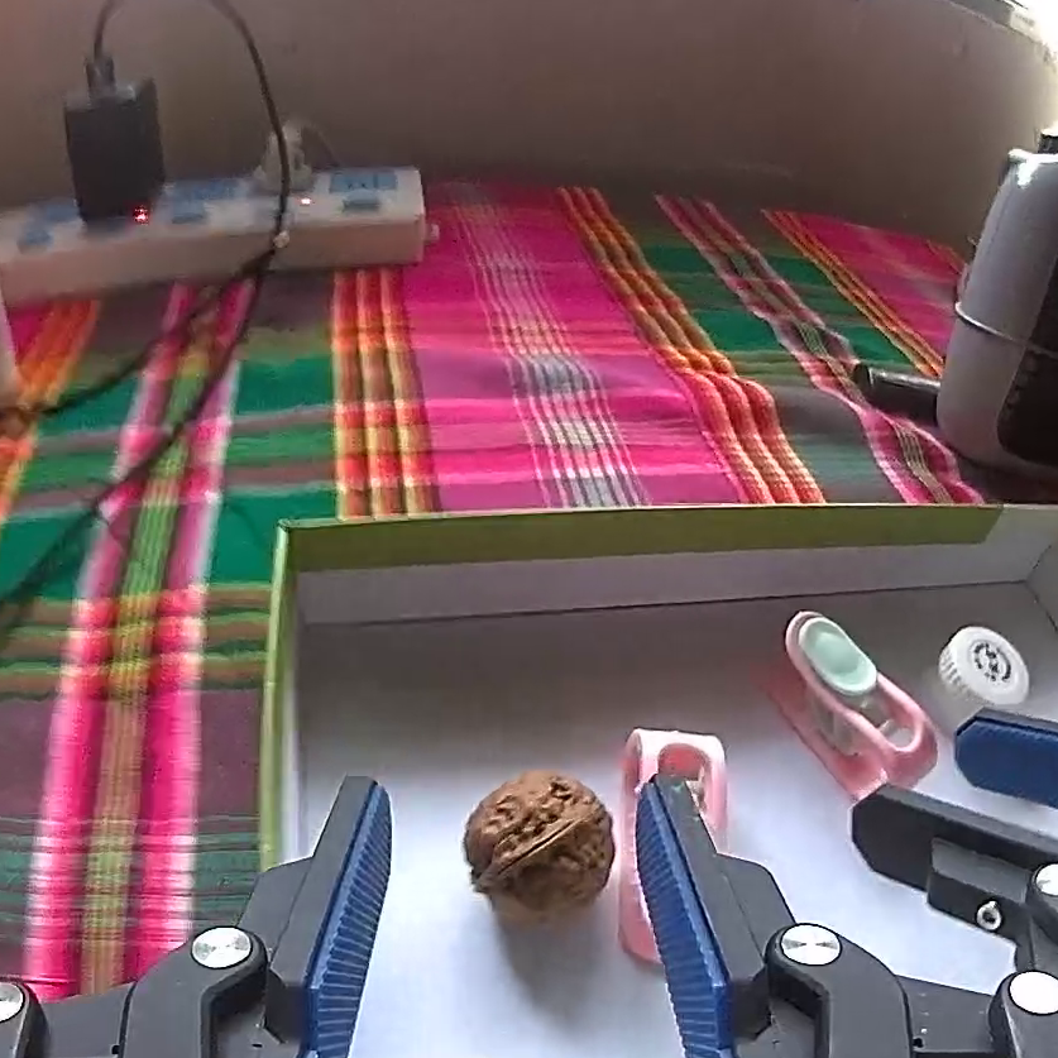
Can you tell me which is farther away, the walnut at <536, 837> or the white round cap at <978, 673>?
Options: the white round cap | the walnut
the white round cap
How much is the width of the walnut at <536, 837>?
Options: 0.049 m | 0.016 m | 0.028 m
0.028 m
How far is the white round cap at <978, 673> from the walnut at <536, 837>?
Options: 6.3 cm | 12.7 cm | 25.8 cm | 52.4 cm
12.7 cm
